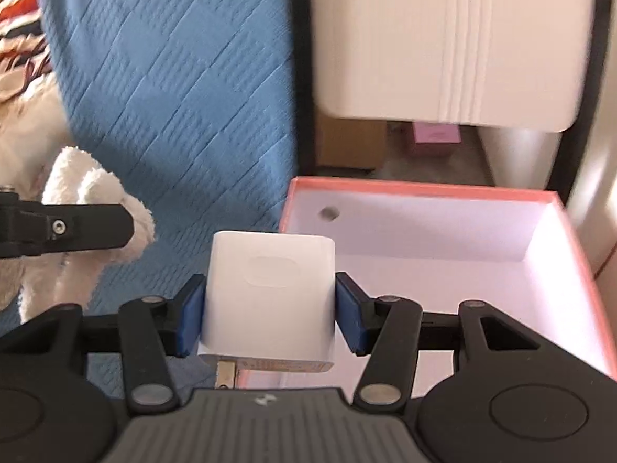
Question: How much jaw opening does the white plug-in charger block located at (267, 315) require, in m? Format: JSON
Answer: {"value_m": 0.040}

